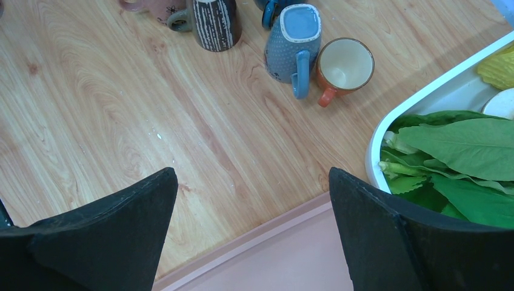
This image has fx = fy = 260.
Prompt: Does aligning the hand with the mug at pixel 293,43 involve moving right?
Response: Yes.

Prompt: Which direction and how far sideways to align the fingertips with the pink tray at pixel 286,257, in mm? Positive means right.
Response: 44

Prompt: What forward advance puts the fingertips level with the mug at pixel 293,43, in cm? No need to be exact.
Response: 17

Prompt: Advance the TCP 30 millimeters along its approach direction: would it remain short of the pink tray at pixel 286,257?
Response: No.

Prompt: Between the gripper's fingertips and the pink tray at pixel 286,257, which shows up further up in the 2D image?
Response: The gripper's fingertips.

